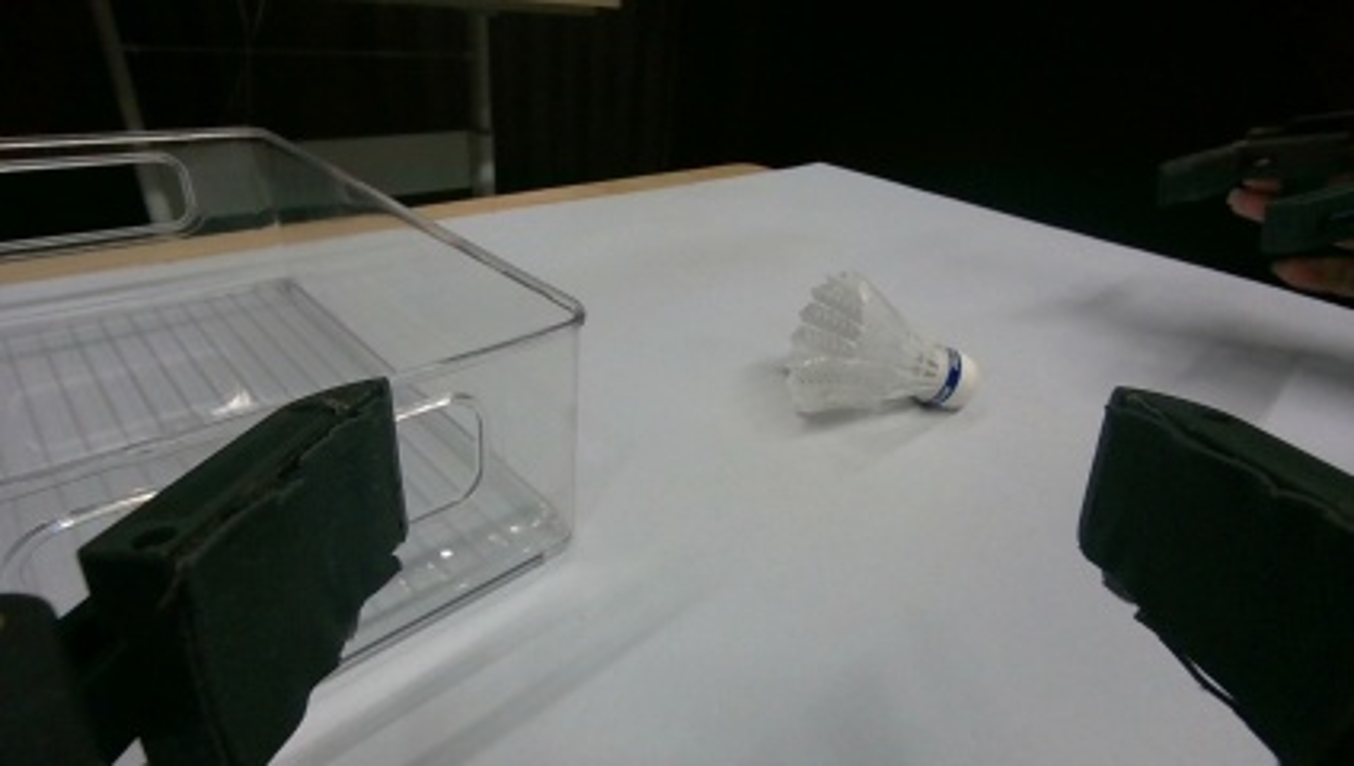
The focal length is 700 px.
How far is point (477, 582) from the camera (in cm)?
19.2
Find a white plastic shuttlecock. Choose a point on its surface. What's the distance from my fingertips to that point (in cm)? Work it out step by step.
Where the fingertips would meet: at (736, 429), depth ≈ 11.4 cm
White plastic shuttlecock: at (863, 362), depth ≈ 28.5 cm
Ahead = object depth - fingertip depth = 28.5 - 11.4 = 17.1 cm
Right of the fingertips ≈ 6.7 cm
Down from the fingertips ≈ -1.6 cm
Distance = sqrt(ahead^2 + right^2 + down^2) = sqrt(17.1^2 + 6.7^2 + (-1.6)^2) = 18.4 cm
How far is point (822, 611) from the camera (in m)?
0.203
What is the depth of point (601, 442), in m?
0.266
